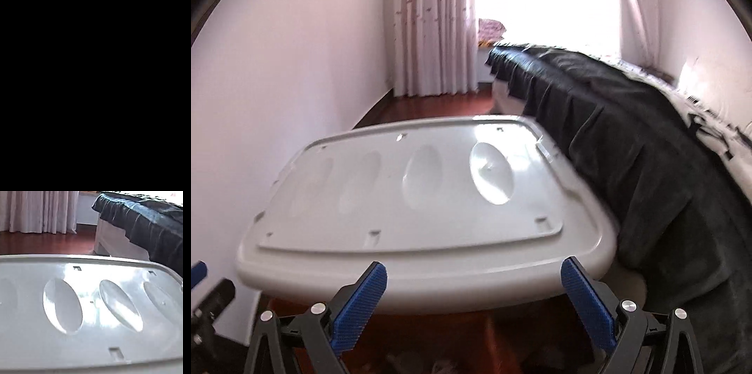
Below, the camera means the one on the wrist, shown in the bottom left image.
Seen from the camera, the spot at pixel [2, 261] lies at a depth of 52.5 centimeters.
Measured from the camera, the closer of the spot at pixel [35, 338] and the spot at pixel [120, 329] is the spot at pixel [35, 338].
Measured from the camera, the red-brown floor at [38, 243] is 185.6 centimeters away.
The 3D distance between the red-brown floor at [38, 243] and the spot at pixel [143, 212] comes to 114.5 centimeters.
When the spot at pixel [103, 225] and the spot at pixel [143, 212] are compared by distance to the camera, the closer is the spot at pixel [143, 212].
